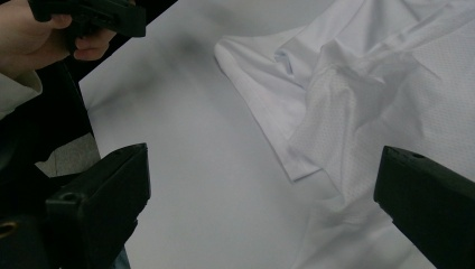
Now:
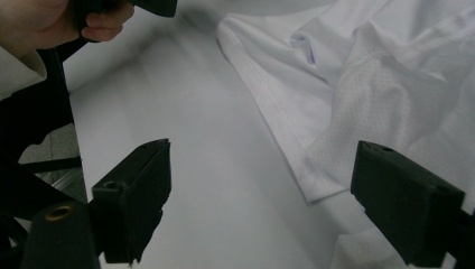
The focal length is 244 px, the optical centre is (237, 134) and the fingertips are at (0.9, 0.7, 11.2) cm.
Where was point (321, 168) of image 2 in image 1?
[300, 154]
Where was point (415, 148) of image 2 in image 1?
[360, 131]
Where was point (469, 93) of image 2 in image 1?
[405, 91]
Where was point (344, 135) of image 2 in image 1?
[314, 126]
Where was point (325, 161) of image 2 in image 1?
[303, 148]
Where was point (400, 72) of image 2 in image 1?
[350, 77]
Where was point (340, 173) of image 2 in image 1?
[314, 156]
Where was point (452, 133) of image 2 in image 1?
[389, 120]
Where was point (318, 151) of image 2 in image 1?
[297, 141]
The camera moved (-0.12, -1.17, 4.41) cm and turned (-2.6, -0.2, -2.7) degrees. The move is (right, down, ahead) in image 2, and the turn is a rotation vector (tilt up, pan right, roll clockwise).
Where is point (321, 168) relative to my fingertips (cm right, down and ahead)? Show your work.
Same point in image 1: (300, 154)
Lens distortion: small
Without the rotation = (300, 154) rotated by (2.6, 0.2, 2.7) degrees = (300, 146)
Disparity in y = 146 - 168 = -22 px
Pixels from centre = 146 - 134 = 12 px
Depth = (focal length * move down - pixels from centre * move ahead) / disparity = (244 * (-1.17) - 12 * 4.41) / (-22) = (-285.48 - 52.92) / (-22) = -338.4 / (-22) = 15.4 cm
Right of the camera = (x - centre x) * depth / focal length = (321 - 237) * 15.4 / 244 = 5.3 cm
Down from the camera = (y - centre y) * depth / focal length = (168 - 134) * 15.4 / 244 = 2.1 cm
From the fingertips = (right, down, depth) - fingertips = (5.3, 2.1, 15.4) - (0.9, 0.7, 11.2) = (4.4, 1.4, 4.2) cm
Between the fingers? no
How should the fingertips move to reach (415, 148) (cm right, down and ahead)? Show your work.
Same point in image 1: (360, 131)
Lens distortion: small
Without the rotation = (360, 131) rotated by (2.6, 0.2, 2.7) degrees = (361, 126)
Disparity in x = 361 - 415 = -54 px
Pixels from centre = 361 - 237 = 124 px
Depth = (focal length * move right - pixels from centre * move ahead) / disparity = (244 * (-0.12) - 124 * 4.41) / (-54) = (-29.28 - 546.84) / (-54) = -576.12 / (-54) = 10.7 cm
Right of the camera = (x - centre x) * depth / focal length = (415 - 237) * 10.7 / 244 = 7.8 cm
Down from the camera = (y - centre y) * depth / focal length = (148 - 134) * 10.7 / 244 = 0.6 cm
From the fingertips = (right, down, depth) - fingertips = (7.8, 0.6, 10.7) - (0.9, 0.7, 11.2) = (6.9, -0.1, -0.5) cm
Between the fingers? no
